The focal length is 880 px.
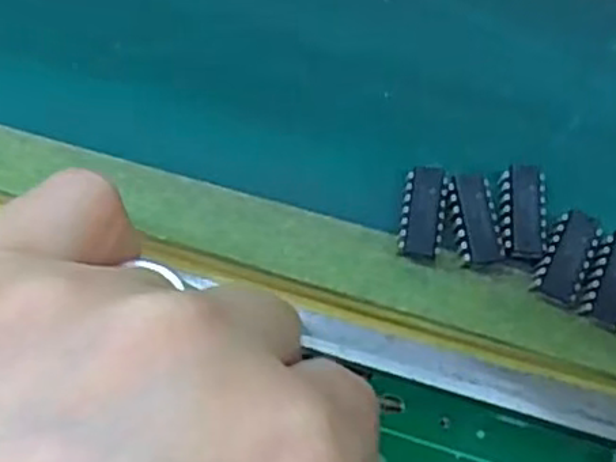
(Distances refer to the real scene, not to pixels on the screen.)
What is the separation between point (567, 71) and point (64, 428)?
0.146 metres

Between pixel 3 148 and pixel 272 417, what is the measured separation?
0.105 meters

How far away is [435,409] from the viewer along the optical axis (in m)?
0.181

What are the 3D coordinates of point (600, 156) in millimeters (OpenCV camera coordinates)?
(62, -16, 190)

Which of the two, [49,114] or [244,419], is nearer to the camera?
[244,419]

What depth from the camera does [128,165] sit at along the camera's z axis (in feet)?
0.593

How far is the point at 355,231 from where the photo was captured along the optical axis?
17.8cm

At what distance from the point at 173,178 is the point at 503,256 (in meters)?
0.068

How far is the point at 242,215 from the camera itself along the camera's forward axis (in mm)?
177

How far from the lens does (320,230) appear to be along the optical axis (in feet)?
0.581

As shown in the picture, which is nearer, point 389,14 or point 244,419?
point 244,419

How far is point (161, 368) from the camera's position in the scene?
103mm

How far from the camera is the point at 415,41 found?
200 mm

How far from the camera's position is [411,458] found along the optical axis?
0.579 ft

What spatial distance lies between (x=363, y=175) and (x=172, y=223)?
0.135ft

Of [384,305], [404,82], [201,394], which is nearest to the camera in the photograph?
[201,394]

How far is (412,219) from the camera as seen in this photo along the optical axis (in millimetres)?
173

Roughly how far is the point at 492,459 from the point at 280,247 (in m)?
0.060

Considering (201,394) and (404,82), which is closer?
(201,394)

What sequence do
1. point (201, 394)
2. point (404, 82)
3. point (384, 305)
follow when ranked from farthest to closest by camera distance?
point (404, 82)
point (384, 305)
point (201, 394)

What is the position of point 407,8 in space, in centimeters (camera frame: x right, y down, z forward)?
(2.3, -5.1, 20.4)

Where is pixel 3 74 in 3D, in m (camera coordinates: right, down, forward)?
(-0.066, -0.034, 0.189)

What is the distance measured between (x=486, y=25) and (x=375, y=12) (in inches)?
0.99
